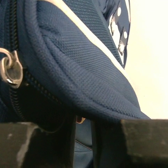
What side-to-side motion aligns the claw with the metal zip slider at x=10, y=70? Left: 3.2 centimeters.
